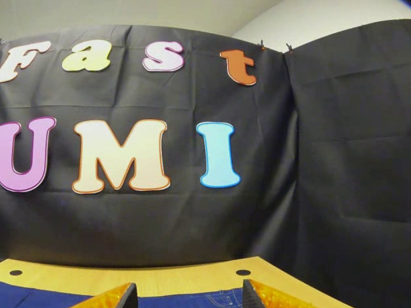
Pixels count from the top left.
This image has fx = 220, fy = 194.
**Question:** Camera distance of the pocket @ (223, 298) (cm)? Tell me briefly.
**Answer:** 45.1 cm from the camera.

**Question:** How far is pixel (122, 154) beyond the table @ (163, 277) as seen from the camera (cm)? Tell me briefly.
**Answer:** I'd say 14.3 cm.

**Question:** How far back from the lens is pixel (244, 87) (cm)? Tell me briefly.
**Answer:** Its depth is about 102.5 cm.

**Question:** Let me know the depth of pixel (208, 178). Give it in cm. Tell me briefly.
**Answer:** Roughly 81.2 cm.

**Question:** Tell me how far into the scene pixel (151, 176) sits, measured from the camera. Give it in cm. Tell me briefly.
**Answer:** About 74.9 cm.

